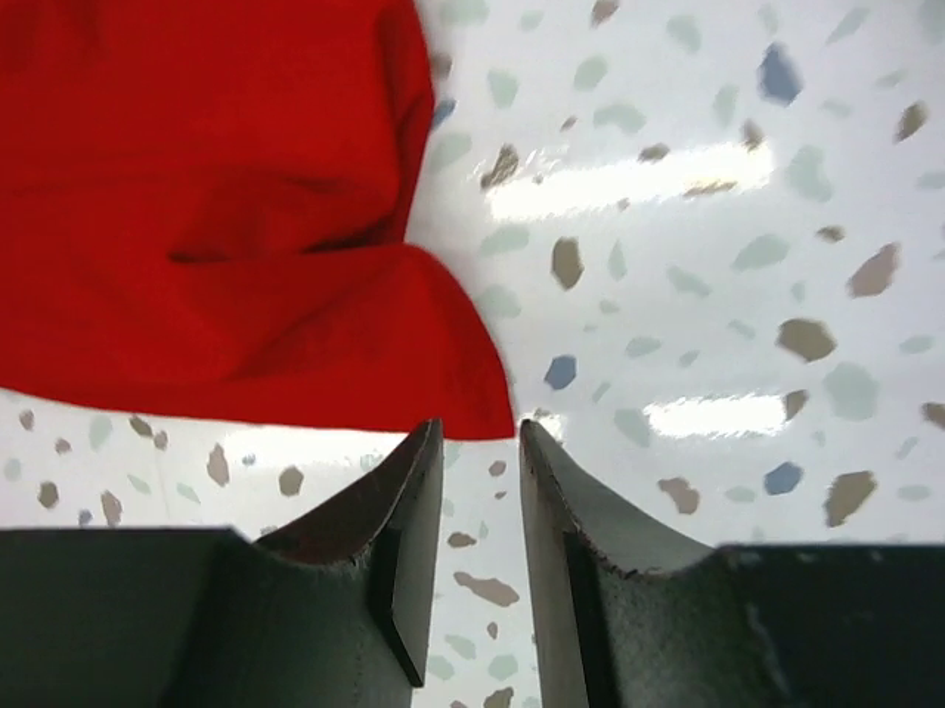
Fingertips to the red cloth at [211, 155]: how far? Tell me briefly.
Straight-line range from the fingertips to the red cloth: 7.6in.
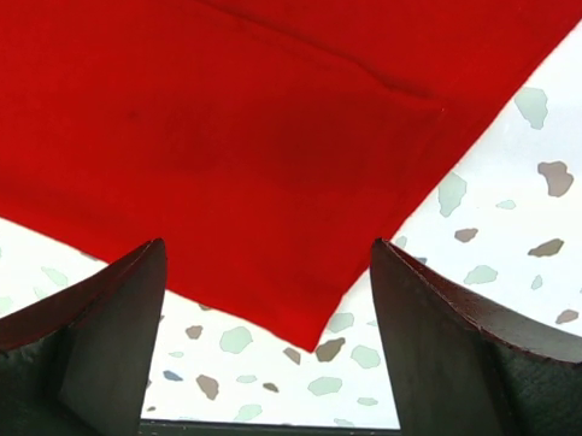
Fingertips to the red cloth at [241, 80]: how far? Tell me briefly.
Straight-line range from the fingertips to the red cloth: 2.9in.
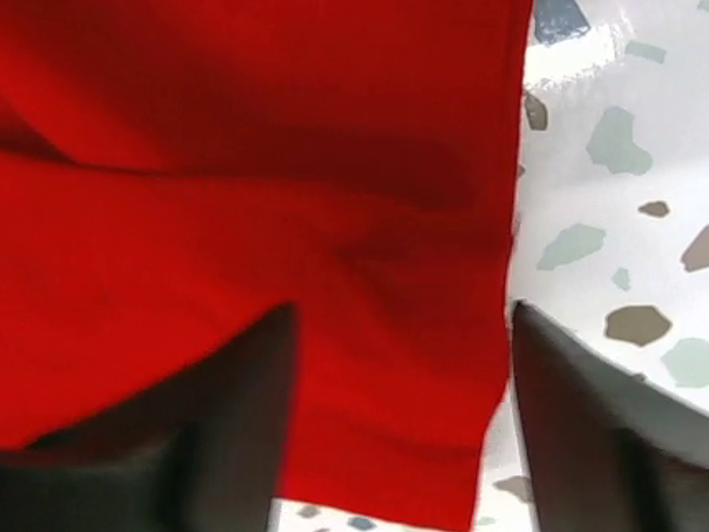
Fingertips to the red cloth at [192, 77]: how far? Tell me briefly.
Straight-line range from the fingertips to the red cloth: 3.0in.
